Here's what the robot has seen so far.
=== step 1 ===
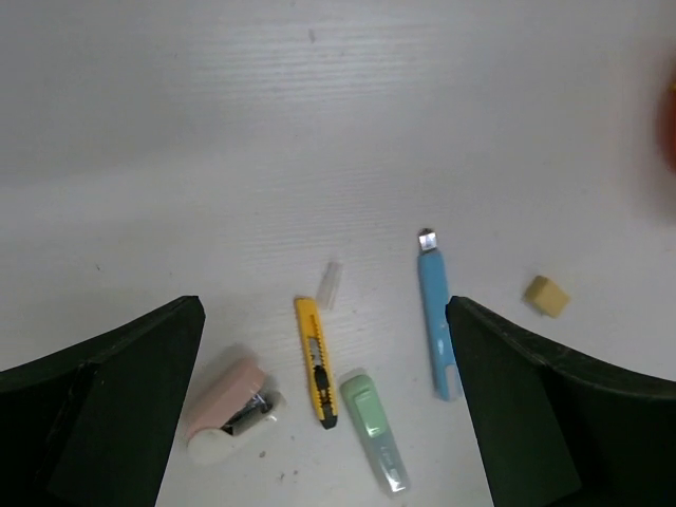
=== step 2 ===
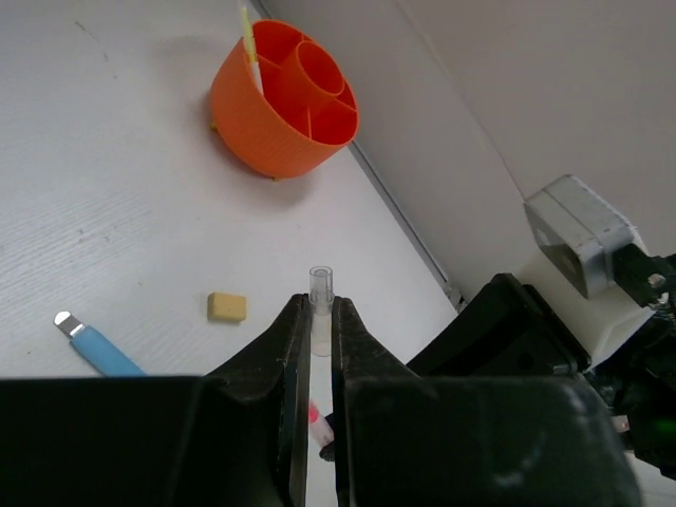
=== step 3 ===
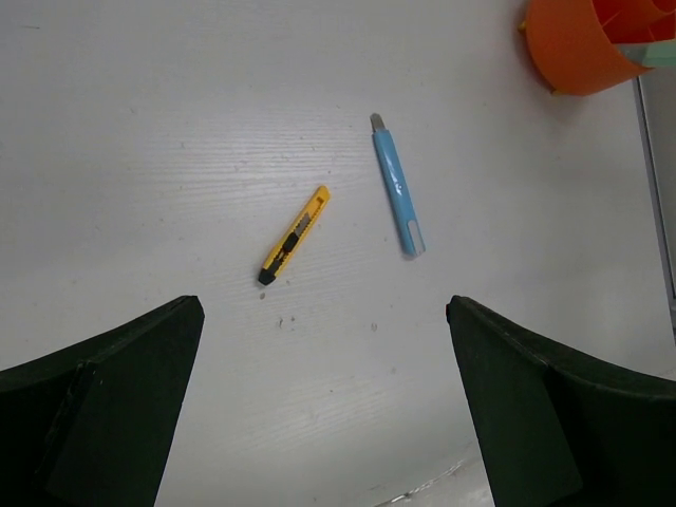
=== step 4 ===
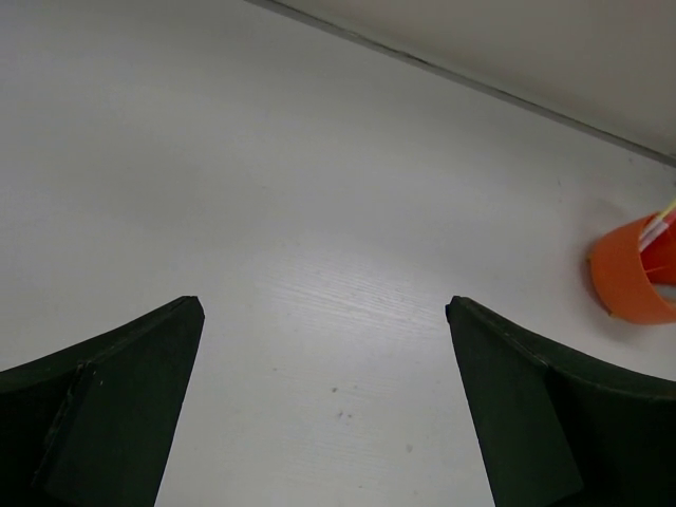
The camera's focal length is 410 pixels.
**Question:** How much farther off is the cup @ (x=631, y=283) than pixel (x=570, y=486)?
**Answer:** ~45.9 cm

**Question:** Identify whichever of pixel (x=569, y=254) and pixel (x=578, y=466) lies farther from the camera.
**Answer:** pixel (x=569, y=254)

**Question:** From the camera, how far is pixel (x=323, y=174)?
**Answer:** ~53.2 cm

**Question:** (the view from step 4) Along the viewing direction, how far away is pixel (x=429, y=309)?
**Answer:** ~52.1 cm

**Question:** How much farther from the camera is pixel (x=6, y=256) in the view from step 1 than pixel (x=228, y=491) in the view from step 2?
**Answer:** 17.4 cm

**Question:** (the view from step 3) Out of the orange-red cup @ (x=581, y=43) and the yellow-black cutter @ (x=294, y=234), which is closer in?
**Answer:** the yellow-black cutter

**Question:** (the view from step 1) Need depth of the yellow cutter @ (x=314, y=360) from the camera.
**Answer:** ~29.0 cm

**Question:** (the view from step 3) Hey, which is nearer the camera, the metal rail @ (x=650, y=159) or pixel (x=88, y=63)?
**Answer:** pixel (x=88, y=63)

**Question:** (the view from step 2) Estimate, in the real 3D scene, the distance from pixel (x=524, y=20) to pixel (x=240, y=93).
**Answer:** ~36.7 cm

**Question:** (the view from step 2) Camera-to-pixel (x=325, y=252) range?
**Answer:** ~49.5 cm

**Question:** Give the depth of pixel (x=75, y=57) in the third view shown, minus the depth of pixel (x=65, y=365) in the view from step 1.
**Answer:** 21.2 cm

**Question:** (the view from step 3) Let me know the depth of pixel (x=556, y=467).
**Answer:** ~7.7 cm

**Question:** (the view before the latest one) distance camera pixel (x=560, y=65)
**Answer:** ~45.1 cm

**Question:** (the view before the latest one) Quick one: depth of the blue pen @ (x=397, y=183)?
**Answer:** ~39.2 cm

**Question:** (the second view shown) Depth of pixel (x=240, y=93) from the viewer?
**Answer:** ~38.6 cm

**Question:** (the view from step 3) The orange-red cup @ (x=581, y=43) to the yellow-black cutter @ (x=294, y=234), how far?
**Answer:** ~35.8 cm

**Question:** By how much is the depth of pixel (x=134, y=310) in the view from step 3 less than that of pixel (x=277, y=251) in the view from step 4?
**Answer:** 18.4 cm

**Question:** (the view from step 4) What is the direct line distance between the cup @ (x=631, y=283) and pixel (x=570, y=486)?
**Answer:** ~56.9 cm

